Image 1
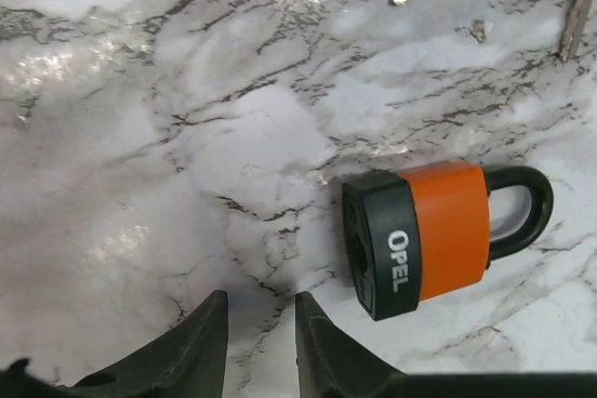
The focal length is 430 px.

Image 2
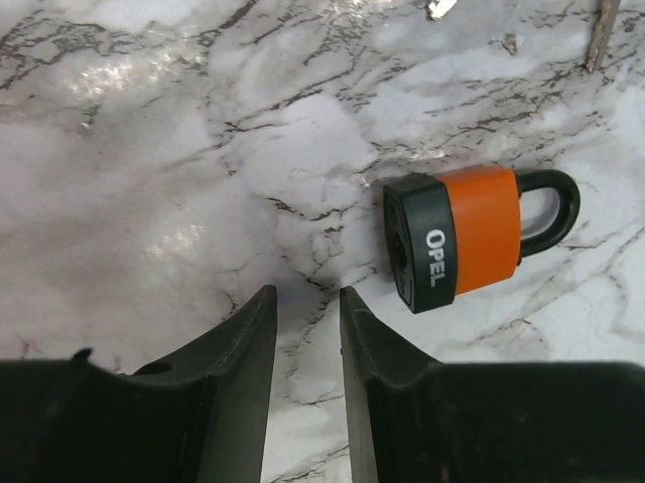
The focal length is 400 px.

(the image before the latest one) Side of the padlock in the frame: right.
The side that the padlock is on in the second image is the right.
